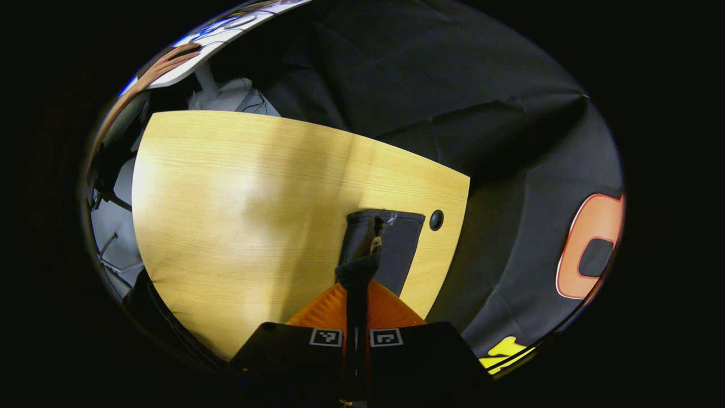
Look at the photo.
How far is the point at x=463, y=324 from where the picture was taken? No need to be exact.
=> I'd estimate 17 inches.
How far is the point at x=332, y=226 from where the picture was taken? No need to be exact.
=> I'd estimate 12 inches.
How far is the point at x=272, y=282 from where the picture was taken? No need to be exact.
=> I'd estimate 10 inches.
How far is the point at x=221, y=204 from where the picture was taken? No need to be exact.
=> I'd estimate 8 inches.
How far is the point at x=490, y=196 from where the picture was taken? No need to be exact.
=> I'd estimate 17 inches.
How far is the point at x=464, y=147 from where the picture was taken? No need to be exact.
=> I'd estimate 21 inches.
